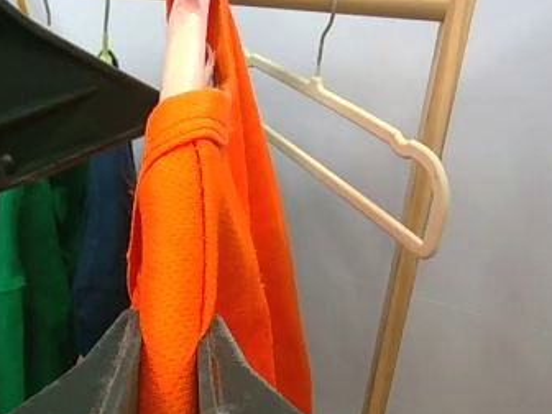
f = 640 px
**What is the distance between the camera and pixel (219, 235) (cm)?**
about 14.2 centimetres

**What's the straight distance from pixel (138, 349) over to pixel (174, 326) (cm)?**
about 0.8 centimetres

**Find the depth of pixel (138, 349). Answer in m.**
about 0.118 metres

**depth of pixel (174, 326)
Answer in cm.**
about 12.1 centimetres

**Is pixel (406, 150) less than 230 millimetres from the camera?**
nope

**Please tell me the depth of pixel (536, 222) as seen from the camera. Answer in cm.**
about 67.7 centimetres

